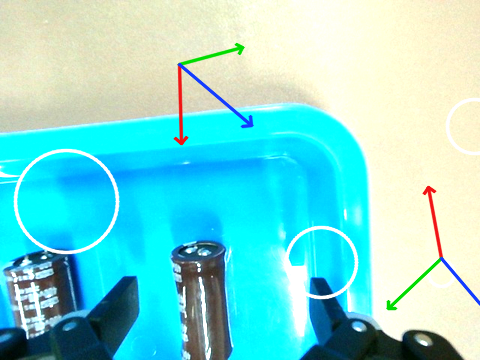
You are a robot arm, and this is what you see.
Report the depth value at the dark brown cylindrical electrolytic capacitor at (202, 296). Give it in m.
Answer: 0.141 metres
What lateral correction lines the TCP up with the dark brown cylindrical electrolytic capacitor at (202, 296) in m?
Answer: 0.009 metres to the left
